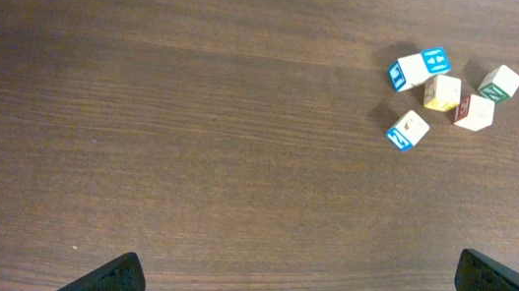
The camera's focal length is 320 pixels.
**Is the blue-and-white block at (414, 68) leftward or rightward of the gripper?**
Right

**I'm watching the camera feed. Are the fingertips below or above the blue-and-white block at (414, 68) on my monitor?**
Below

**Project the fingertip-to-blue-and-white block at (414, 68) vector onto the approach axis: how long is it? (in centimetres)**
Approximately 30.8 centimetres

